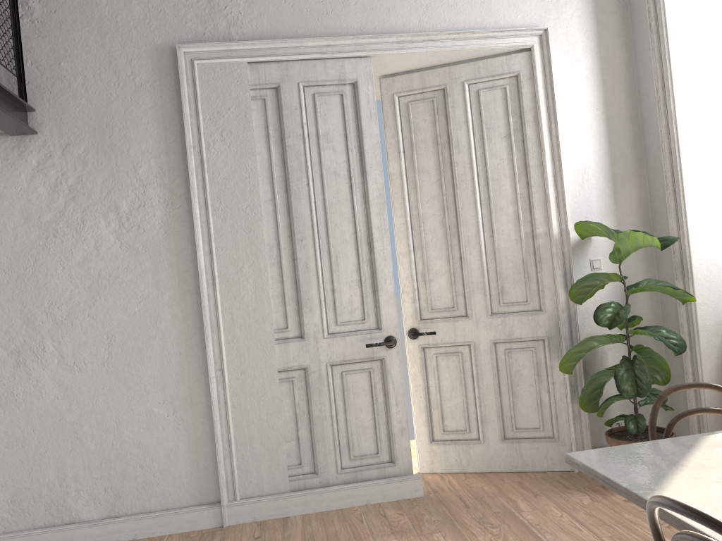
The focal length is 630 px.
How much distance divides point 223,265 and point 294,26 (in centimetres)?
157

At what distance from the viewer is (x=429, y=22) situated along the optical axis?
4038 mm

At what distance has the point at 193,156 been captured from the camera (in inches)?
150

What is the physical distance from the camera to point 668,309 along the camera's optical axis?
162 inches

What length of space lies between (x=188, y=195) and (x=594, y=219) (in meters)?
2.63

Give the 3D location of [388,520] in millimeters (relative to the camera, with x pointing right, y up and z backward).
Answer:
(161, -1412, -3611)

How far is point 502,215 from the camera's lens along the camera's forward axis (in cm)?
423

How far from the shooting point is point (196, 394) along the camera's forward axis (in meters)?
3.79

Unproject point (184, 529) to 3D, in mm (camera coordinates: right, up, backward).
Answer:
(-1056, -1518, -3740)

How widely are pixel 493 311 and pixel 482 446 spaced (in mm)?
935

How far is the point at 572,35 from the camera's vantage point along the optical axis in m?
4.17

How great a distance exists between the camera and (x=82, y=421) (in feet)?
12.2

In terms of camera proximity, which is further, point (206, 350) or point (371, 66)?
point (371, 66)

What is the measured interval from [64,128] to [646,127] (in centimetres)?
370

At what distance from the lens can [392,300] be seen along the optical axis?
3.99m

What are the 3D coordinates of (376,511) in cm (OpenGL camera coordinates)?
(10, -142, -377)

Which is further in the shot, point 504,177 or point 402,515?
point 504,177

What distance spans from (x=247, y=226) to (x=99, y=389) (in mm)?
1308

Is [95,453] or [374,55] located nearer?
[95,453]

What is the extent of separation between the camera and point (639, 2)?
411 cm

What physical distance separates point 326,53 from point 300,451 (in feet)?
8.22
